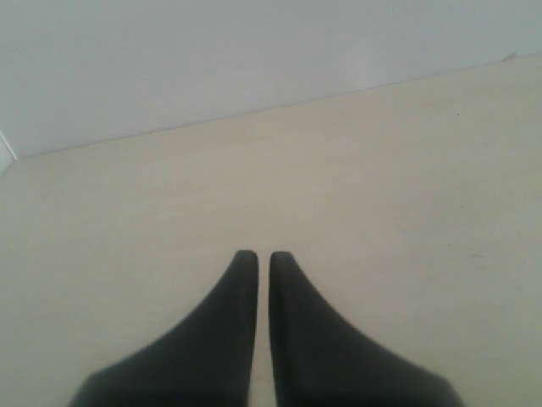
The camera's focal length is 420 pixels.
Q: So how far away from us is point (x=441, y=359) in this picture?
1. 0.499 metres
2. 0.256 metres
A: 2. 0.256 metres
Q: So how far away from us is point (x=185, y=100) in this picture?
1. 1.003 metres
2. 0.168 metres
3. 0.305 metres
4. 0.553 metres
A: 4. 0.553 metres
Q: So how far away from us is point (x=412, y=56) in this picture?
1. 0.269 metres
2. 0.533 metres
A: 2. 0.533 metres
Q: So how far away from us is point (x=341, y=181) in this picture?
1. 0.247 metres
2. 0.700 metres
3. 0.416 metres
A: 3. 0.416 metres
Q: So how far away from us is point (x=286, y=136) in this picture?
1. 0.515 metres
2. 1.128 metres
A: 1. 0.515 metres
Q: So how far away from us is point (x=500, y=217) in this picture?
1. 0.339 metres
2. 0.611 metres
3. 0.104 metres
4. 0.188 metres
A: 1. 0.339 metres
